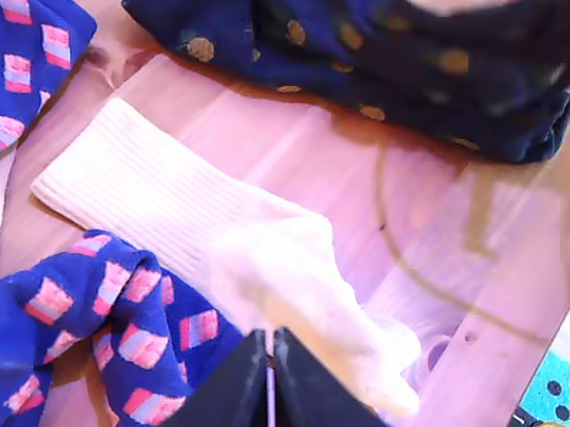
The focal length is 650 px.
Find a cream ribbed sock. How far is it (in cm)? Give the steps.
Pixel: (244, 244)
Edge pixels: (69, 146), (419, 354)
Size in the image = sqrt((419 - 69)^2 + (354 - 146)^2) = 407 px
Physical size ≈ 20.6 cm
Depth = focal length * physical size / size in the image = 650 * 20.6 / 407 = 32.9 cm
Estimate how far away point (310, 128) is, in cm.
38.1
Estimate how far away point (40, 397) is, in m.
0.272
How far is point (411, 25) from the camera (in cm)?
35.3
